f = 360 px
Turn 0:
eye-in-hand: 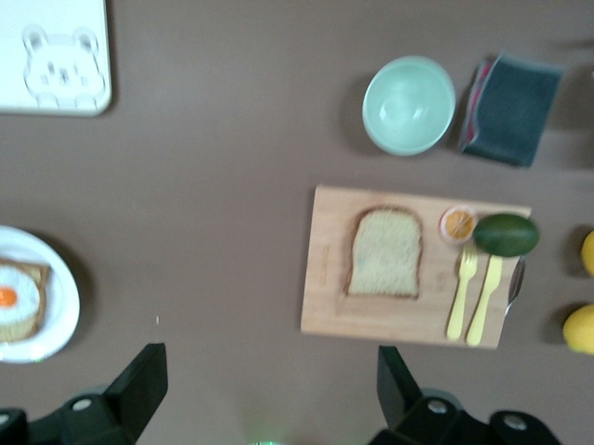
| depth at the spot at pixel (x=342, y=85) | 522 millimeters |
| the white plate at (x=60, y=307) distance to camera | 578 millimeters |
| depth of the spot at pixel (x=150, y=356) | 136 millimeters |
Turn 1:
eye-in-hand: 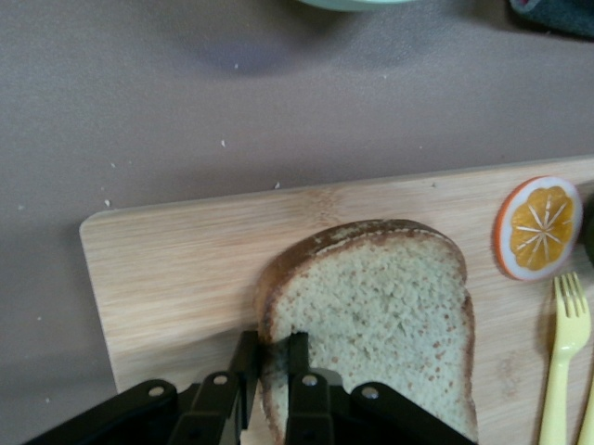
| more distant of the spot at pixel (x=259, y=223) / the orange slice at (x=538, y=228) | the orange slice at (x=538, y=228) |
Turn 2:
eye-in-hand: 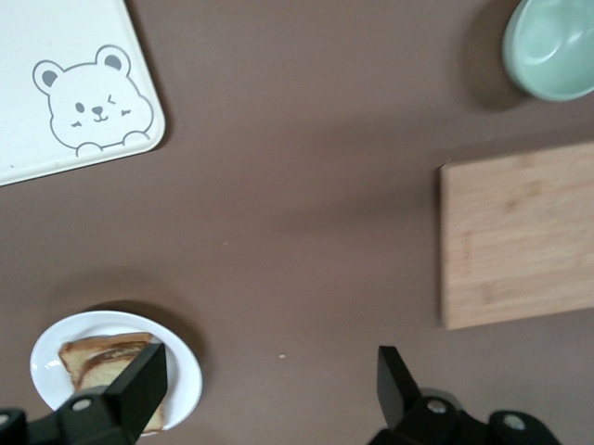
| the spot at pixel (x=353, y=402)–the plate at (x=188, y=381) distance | 257 millimeters |
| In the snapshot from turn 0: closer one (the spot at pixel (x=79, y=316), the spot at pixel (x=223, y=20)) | the spot at pixel (x=223, y=20) |
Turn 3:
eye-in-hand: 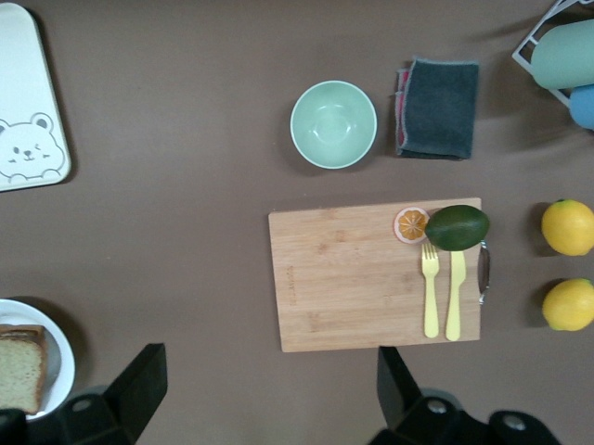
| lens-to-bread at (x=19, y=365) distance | 585 millimeters |
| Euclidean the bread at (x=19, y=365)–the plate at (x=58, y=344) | 57 millimeters |
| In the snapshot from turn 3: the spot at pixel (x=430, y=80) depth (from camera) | 523 millimeters |
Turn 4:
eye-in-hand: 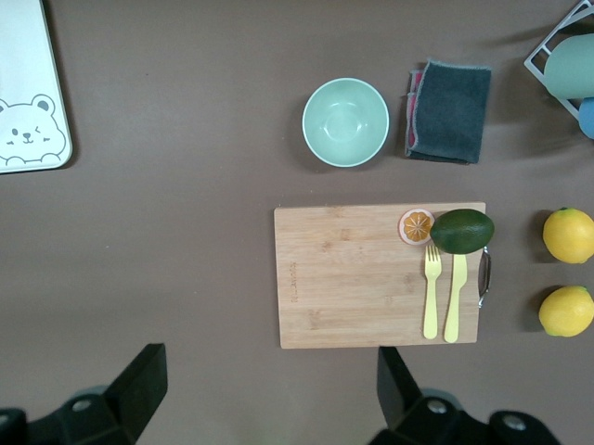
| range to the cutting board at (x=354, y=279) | 580 millimeters |
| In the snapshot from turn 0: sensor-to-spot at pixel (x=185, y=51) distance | 514 millimeters |
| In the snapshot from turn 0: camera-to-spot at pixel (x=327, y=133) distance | 536 millimeters |
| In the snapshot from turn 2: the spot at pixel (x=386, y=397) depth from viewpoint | 133 millimeters |
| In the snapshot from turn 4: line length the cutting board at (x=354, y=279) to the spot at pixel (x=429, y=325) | 148 millimeters |
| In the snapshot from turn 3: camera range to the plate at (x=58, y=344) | 618 millimeters |
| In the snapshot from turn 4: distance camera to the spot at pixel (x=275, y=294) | 600 millimeters |
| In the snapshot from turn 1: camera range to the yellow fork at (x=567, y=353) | 216 millimeters |
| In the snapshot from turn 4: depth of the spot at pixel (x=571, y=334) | 556 millimeters |
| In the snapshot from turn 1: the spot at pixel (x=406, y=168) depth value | 185 millimeters |
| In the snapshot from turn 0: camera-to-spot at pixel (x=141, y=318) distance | 601 millimeters |
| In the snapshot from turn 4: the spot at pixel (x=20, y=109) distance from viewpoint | 549 millimeters |
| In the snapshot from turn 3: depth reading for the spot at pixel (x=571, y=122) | 539 millimeters |
